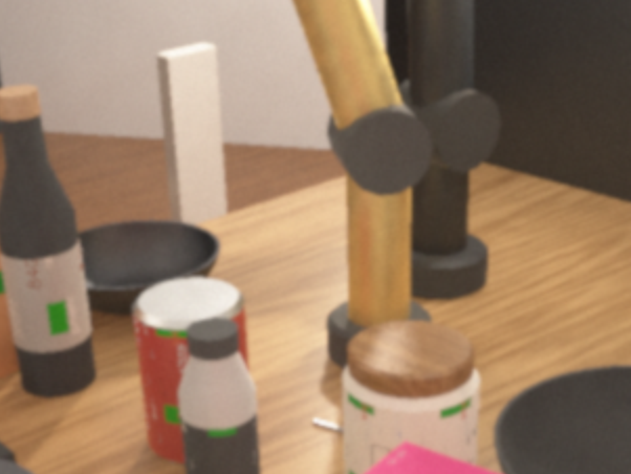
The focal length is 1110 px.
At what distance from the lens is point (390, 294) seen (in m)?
0.83

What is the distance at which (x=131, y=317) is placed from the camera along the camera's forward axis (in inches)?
37.53

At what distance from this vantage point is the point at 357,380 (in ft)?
2.02

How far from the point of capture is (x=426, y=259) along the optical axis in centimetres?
96.2

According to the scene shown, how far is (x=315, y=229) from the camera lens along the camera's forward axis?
3.715ft
